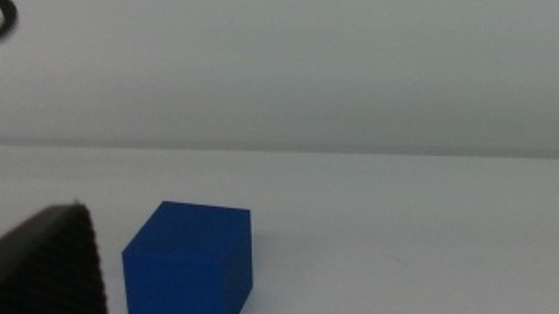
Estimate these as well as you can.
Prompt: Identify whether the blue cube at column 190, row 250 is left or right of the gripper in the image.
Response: left

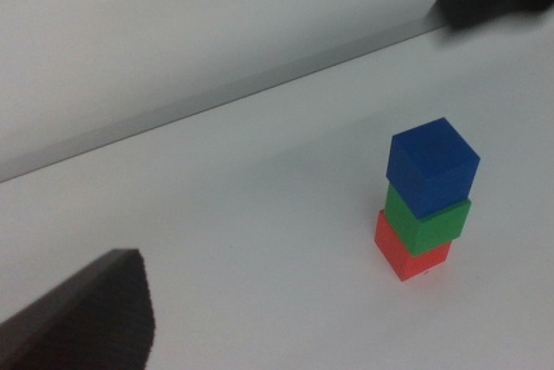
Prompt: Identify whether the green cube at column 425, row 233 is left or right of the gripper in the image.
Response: right

